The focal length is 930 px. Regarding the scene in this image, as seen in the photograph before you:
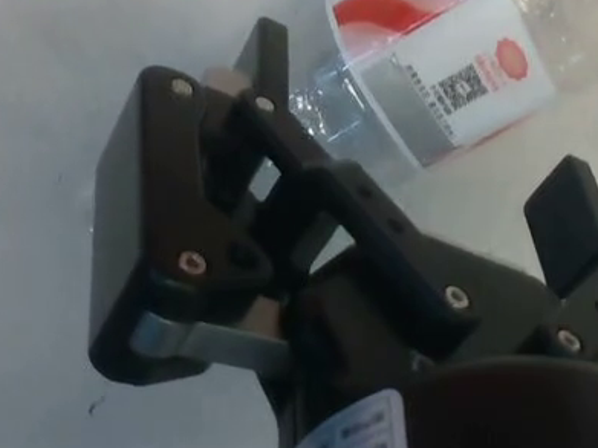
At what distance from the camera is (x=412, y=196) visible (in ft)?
1.23

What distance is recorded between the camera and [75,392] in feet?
1.44

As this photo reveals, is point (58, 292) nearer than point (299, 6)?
No

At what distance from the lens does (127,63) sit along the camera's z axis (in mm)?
337

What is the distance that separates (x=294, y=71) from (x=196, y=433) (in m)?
0.20

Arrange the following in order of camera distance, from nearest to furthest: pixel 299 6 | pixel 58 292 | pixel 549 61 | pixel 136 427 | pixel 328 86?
pixel 549 61
pixel 328 86
pixel 299 6
pixel 58 292
pixel 136 427

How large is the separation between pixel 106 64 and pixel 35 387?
0.576ft

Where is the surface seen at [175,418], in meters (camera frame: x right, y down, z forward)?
(-0.060, 0.095, 0.451)

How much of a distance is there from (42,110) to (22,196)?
41 millimetres

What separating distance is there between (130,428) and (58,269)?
10.3cm

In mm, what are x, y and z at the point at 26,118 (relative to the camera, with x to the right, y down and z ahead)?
(-102, -39, 350)

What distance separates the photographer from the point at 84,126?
352 mm

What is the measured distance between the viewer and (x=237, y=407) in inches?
17.63

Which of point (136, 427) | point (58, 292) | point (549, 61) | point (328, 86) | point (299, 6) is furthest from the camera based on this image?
point (136, 427)

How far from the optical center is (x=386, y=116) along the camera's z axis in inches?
11.02

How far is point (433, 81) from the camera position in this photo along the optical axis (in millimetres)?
273

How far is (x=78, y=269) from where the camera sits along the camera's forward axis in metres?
0.40

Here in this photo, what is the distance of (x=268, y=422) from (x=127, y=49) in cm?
20.6

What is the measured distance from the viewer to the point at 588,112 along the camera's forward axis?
35.2 cm

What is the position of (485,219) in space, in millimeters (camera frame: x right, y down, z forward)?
(77, -2, 382)

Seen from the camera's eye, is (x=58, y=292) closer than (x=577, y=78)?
No

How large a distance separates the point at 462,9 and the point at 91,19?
13.4cm

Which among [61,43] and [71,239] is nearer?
[61,43]
